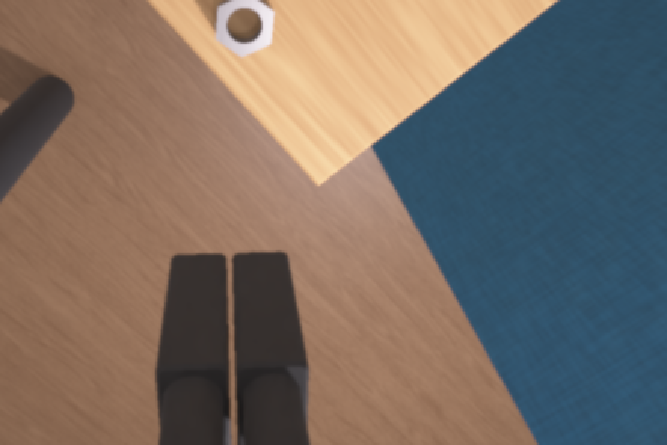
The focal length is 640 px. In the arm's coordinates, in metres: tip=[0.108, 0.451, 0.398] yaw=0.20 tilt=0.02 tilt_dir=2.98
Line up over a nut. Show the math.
Nut: at (245, 42)
Where the gripper would land: (232, 9)
Gap right in the picture ~ 0.007 m
Gap up in the picture ~ -0.017 m
Picture right, in the arm's axes = (cos(yaw), sin(yaw)) = (cos(0.20), sin(0.20)) = (0.980, 0.199)
Picture up, in the arm's axes = (-sin(yaw), cos(yaw)) = (-0.199, 0.980)
Move = gap right * picture right + gap up * picture up = 0.007 * (0.980, 0.199) + (-0.017) * (-0.199, 0.980) = (0.010, -0.015) m
New position = tip + move = (0.108, 0.451) + (0.010, -0.015) = (0.118, 0.436) m
Distance to move = sqrt(0.010**2 + (-0.015)**2) = 0.018 m
Lined up before moving (within 0.02 m)? 0.018 < 0.02, so yes
